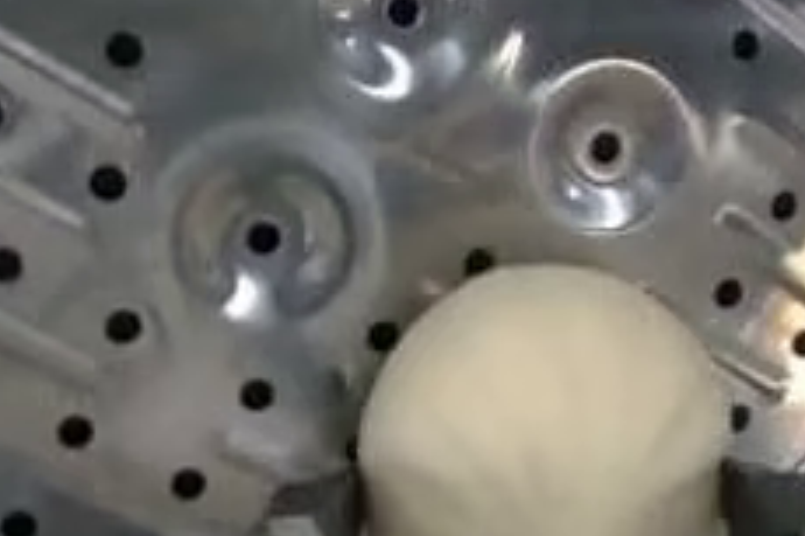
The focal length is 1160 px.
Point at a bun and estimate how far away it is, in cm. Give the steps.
Position in the image: (540, 425)
Endpoints: (358, 432), (729, 440)
Apparent size = √((729 - 358)² + (440 - 432)²) = 371 px
Real size ≈ 7.5 cm
Distance from the camera = focal length × real size / apparent size = 1160 × 7.5 / 371 = 23.5 cm
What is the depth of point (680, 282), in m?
0.24
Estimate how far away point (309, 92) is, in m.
0.22
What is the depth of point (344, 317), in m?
0.23
